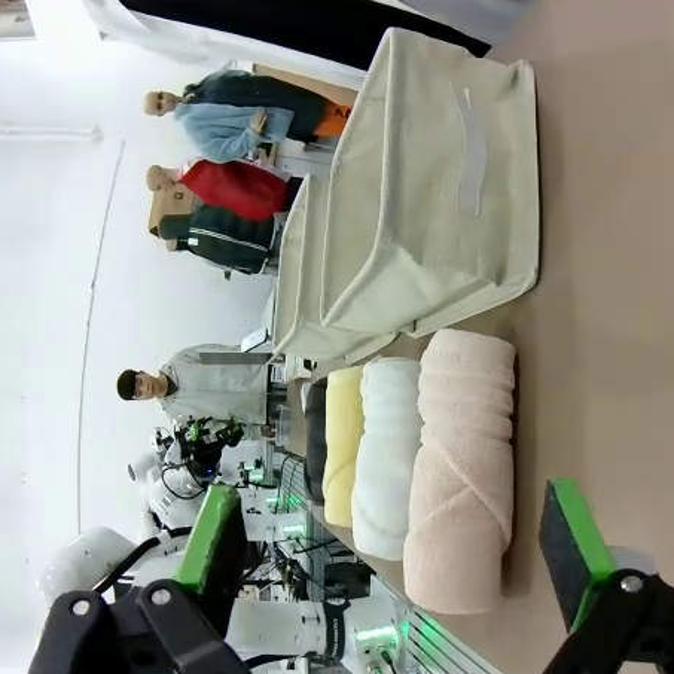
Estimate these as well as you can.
For the pink towel @ (463, 481) to get to the yellow towel @ (344, 396), it must be dragged across the image to the left.
the depth move for the pink towel @ (463, 481) to reach the yellow towel @ (344, 396), relative to the camera, is farther
